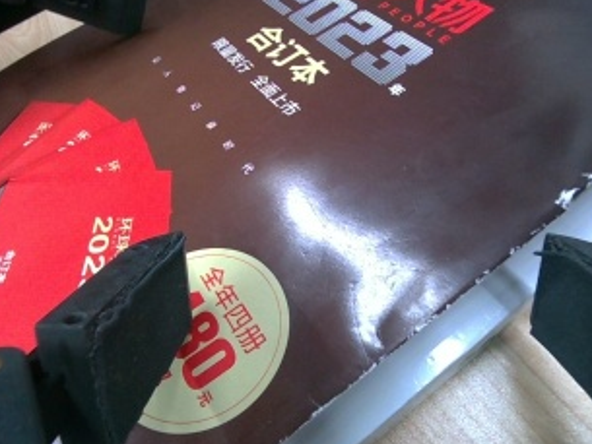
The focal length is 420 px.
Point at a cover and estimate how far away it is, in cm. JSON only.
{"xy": [375, 126], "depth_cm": 12.3}
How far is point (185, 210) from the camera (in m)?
0.12
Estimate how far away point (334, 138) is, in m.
0.12
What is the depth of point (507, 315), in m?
0.11
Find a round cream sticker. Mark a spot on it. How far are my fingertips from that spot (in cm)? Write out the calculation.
Where the fingertips would meet: at (358, 251), depth ≈ 11.2 cm
Round cream sticker: at (218, 377), depth ≈ 9.2 cm
Ahead = object depth - fingertip depth = 9.2 - 11.2 = -2.0 cm
Right of the fingertips ≈ -3.2 cm
Down from the fingertips ≈ 2.6 cm
Straight-line distance = sqrt(ahead^2 + right^2 + down^2) = sqrt((-2.0)^2 + (-3.2)^2 + 2.6^2) = 4.6 cm
